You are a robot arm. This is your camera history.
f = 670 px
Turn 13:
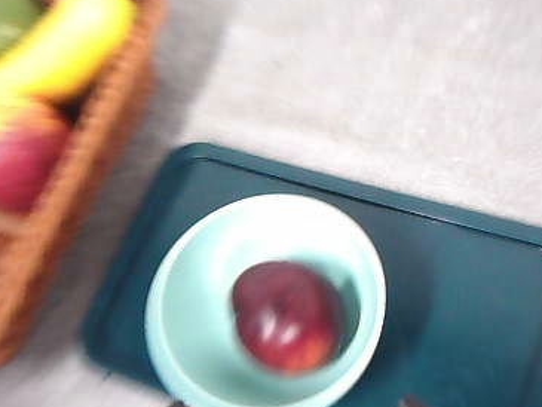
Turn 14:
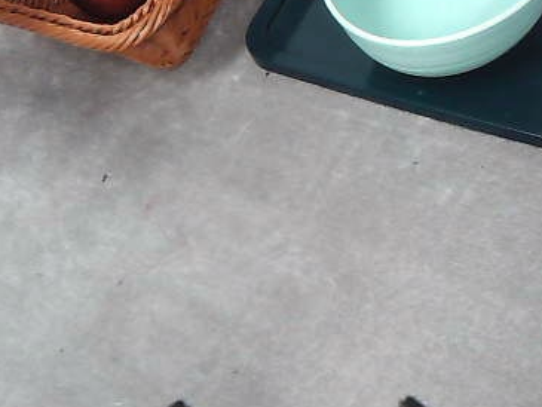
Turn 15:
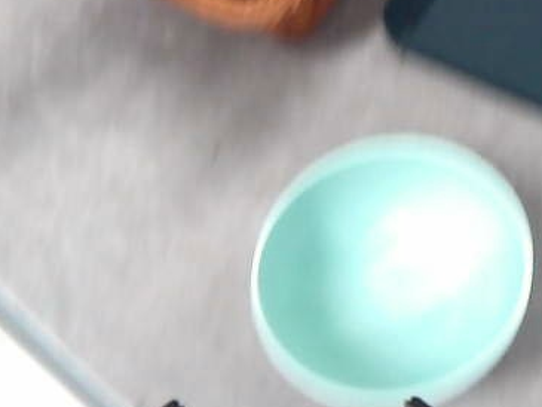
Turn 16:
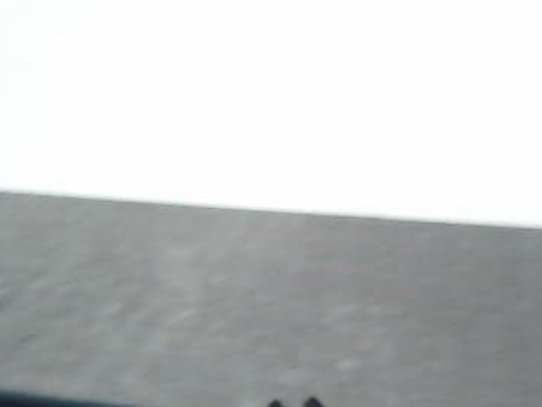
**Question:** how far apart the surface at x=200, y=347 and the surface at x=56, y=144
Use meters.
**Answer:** 0.375 metres.

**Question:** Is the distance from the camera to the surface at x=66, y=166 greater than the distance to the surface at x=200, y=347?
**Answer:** Yes.

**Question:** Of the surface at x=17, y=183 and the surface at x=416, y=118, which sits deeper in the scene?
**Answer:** The surface at x=17, y=183.

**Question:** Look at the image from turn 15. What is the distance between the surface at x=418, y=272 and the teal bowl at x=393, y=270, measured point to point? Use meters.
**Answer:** 0.012 metres.

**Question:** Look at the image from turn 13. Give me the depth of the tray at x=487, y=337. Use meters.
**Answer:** 0.352 metres.

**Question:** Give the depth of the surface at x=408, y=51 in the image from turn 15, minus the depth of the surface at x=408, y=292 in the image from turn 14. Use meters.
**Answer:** 0.059 metres.

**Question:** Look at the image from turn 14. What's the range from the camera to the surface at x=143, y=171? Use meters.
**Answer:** 0.422 metres.

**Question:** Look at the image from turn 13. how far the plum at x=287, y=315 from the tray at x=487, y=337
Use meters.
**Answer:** 0.113 metres.

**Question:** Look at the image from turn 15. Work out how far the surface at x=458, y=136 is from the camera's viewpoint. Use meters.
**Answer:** 0.351 metres.

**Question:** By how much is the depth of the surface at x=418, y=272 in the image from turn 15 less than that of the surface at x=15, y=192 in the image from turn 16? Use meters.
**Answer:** 0.501 metres.

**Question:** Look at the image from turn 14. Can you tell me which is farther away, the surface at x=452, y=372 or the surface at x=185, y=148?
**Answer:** The surface at x=185, y=148.

